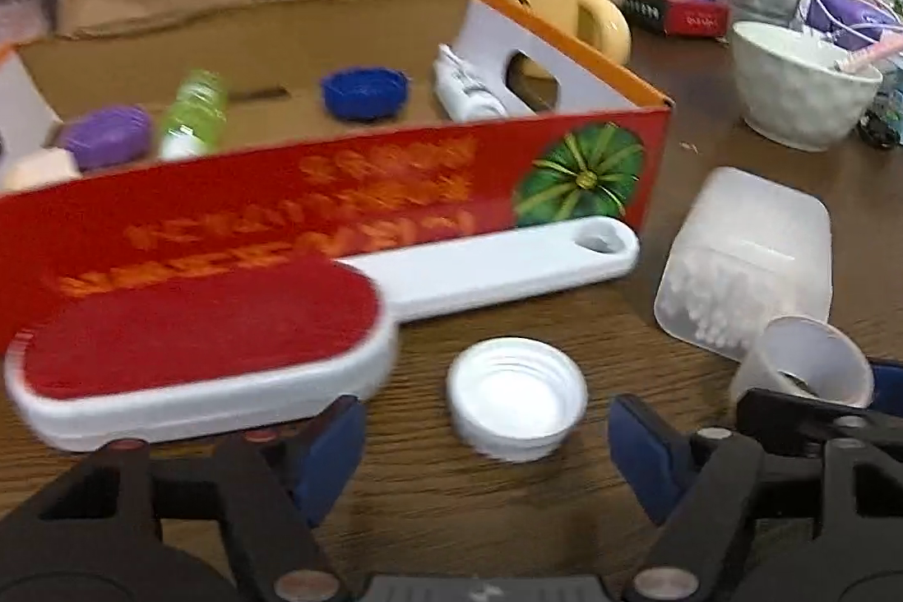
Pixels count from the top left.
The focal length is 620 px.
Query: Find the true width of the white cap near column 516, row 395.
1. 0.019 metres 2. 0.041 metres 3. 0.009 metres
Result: 2
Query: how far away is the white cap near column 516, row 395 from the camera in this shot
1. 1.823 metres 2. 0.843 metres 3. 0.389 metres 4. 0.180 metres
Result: 4
